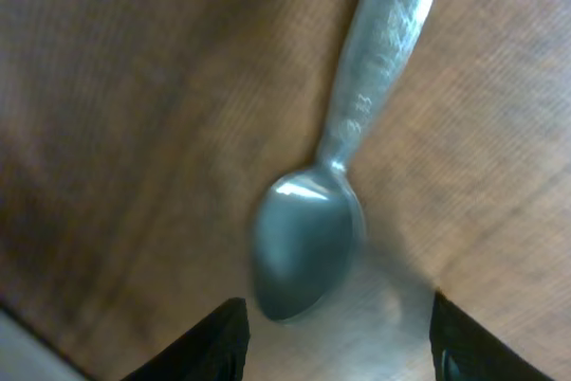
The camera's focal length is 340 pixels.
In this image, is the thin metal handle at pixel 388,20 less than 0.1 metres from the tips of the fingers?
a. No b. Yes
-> b
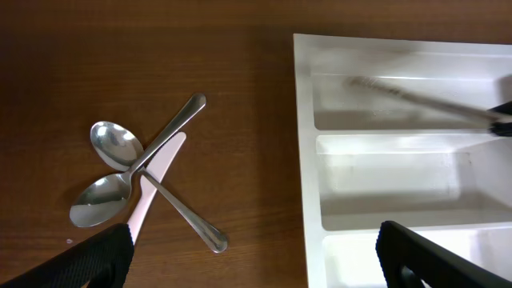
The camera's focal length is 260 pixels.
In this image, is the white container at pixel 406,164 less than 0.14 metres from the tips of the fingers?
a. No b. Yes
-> a
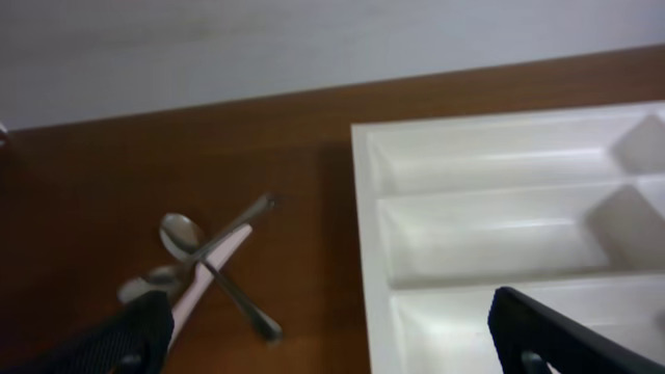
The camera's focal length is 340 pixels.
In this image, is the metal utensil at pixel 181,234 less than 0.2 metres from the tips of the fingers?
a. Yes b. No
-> b
